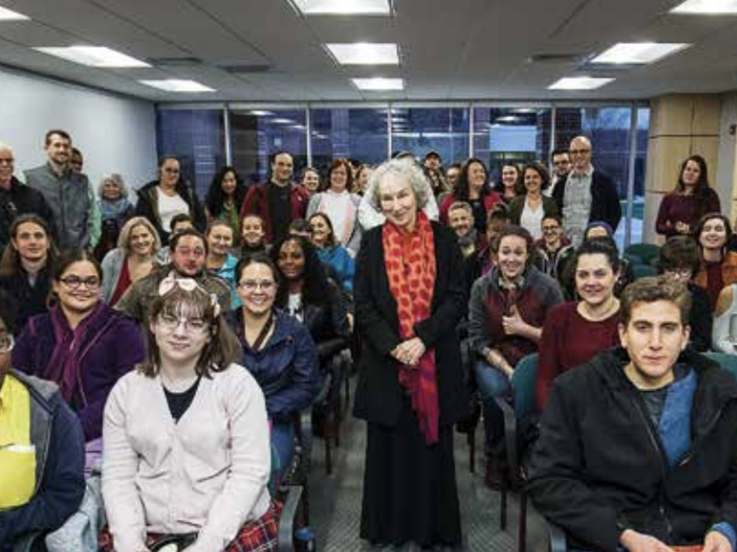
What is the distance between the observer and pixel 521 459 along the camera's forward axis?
2.66 metres

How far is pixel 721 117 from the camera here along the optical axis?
9452 mm

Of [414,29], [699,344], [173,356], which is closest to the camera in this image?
[173,356]

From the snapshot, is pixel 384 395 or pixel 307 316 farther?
pixel 307 316

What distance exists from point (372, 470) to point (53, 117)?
706 cm

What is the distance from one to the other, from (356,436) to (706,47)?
4.66 metres

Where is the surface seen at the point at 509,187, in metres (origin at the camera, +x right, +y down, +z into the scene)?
(1.30, -0.81, 5.96)

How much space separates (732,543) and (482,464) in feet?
6.49

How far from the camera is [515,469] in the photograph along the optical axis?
2554 millimetres

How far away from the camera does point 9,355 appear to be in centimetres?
181

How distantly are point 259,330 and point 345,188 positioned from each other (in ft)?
10.0

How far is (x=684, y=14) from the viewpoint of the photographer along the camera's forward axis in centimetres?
452

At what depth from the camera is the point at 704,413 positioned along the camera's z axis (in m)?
1.82

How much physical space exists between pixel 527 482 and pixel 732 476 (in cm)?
58

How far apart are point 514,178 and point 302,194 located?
76.0 inches

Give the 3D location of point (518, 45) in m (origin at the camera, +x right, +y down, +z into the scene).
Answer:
(1.32, -2.03, 5.72)

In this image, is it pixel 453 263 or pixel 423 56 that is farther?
pixel 423 56

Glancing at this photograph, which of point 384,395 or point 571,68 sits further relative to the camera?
point 571,68

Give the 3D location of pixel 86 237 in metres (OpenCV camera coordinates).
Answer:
(-2.28, -0.32, 5.36)

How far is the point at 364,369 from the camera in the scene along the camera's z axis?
2654 mm

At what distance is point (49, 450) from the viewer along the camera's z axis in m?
1.81

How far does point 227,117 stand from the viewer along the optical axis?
37.0 feet

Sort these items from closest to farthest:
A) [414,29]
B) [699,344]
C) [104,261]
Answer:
[699,344] < [104,261] < [414,29]
